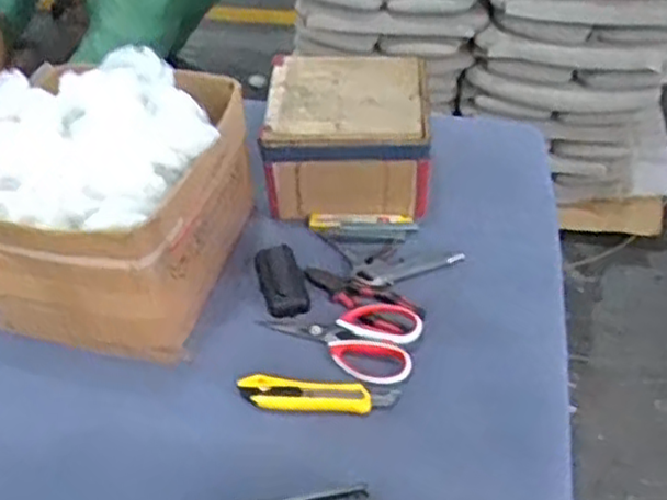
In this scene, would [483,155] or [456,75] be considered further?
[456,75]

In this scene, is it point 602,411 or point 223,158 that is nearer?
point 223,158

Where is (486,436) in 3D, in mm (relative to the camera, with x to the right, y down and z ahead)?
(162, 198, 847)

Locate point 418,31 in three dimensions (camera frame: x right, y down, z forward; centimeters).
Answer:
(19.8, -50.9, 186.2)

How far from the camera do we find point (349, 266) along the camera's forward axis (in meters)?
1.00

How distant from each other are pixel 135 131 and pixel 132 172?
6.0 cm

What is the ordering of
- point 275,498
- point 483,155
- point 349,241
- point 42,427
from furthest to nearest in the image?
point 483,155 > point 349,241 > point 42,427 > point 275,498

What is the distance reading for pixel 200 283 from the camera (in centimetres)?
91.9

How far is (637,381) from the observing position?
1.75 metres

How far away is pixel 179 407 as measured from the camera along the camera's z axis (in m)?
0.86

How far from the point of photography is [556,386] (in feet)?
3.08

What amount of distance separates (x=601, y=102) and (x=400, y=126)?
3.171ft

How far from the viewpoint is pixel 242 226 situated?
3.509 feet

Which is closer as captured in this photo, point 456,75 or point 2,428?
point 2,428

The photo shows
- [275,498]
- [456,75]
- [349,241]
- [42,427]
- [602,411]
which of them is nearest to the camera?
[275,498]

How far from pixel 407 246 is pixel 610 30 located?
0.89 metres

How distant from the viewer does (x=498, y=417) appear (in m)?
0.88

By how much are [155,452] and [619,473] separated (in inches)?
43.18

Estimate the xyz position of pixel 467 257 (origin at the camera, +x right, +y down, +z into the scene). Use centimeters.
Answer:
(16.8, 0.9, 100.1)

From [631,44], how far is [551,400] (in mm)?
1011

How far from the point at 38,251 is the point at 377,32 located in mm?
1311

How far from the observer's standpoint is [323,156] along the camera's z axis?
0.98m

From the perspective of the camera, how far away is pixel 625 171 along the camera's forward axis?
2.04 metres
